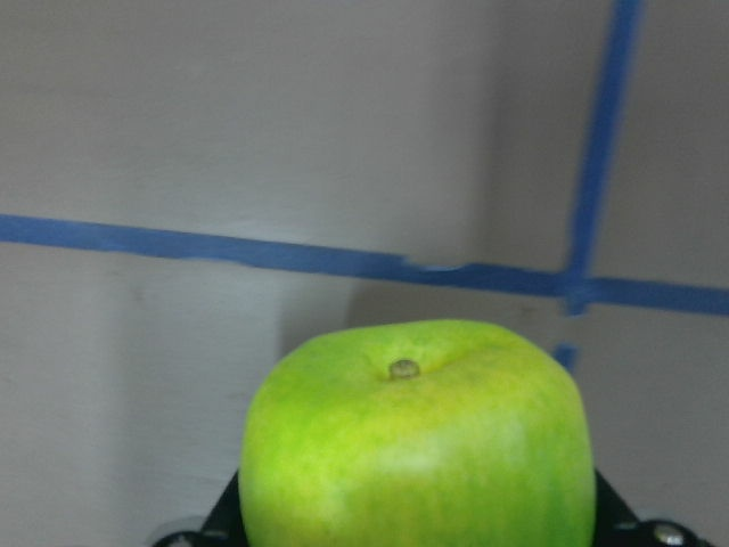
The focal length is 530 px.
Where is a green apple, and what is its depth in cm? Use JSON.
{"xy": [422, 433], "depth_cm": 12.2}
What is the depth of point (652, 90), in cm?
18.4
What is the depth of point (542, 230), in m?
0.192
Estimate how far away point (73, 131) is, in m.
0.186
